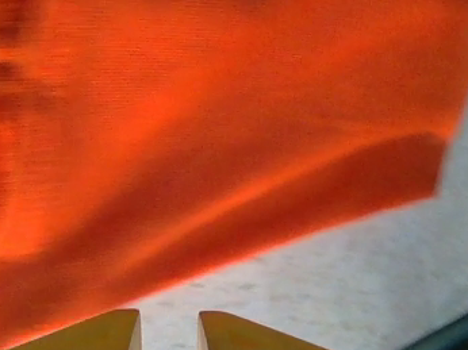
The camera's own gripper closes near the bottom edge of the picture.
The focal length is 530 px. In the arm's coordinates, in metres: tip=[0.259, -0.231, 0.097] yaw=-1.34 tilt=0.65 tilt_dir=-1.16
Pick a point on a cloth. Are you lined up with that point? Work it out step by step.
Cloth: pixel (234, 18)
Where the gripper would land, going straight down: (10, 189)
Error right in the image ≈ 0.079 m
Error up in the image ≈ 0.042 m
Image right, in the arm's axes = (cos(yaw), sin(yaw)) = (cos(-1.34), sin(-1.34)) = (0.229, -0.973)
Image up, in the arm's axes = (-sin(yaw), cos(yaw)) = (0.973, 0.229)
Move = error right × image right + error up × image up = 0.079 × (0.229, -0.973) + 0.042 × (0.973, 0.229) = (0.059, -0.067) m
Target = tip + move = (0.259, -0.231) + (0.059, -0.067) = (0.318, -0.298) m
Distance to move = √(0.059² + (-0.067)²) = 0.089 m
Lined up (within 0.02 m)? 0.089 ≥ 0.02, so no
